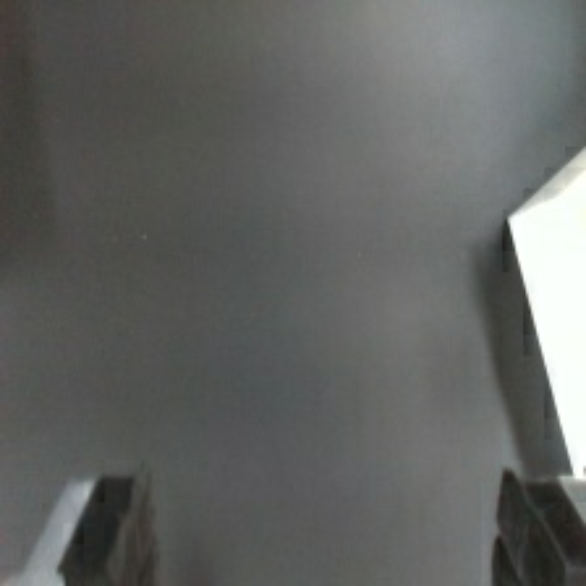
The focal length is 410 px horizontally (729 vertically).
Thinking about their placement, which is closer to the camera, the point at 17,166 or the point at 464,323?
the point at 17,166

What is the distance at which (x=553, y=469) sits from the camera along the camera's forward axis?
0.194 meters

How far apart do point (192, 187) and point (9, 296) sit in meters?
0.074

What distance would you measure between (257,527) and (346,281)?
0.070 metres

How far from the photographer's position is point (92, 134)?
169mm

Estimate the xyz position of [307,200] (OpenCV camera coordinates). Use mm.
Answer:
(4, -22, 181)

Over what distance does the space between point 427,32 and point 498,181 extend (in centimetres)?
5.2

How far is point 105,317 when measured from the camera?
0.167m

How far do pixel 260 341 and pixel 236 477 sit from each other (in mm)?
33

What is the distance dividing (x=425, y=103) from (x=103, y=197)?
0.468ft

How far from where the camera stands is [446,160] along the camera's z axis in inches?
7.56

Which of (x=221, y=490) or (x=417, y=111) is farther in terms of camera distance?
(x=417, y=111)

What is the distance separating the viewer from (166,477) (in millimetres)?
168

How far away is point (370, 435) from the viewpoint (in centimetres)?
18.1

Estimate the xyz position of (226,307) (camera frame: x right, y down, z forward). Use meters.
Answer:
(-0.030, 0.005, 0.174)

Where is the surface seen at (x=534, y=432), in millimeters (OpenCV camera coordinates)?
(111, 38, 193)

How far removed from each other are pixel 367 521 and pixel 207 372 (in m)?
0.077

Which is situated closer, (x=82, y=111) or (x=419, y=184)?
(x=82, y=111)

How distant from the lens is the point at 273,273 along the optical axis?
178 millimetres

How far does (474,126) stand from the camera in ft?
0.639

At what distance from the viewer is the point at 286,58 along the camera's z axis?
7.18 inches
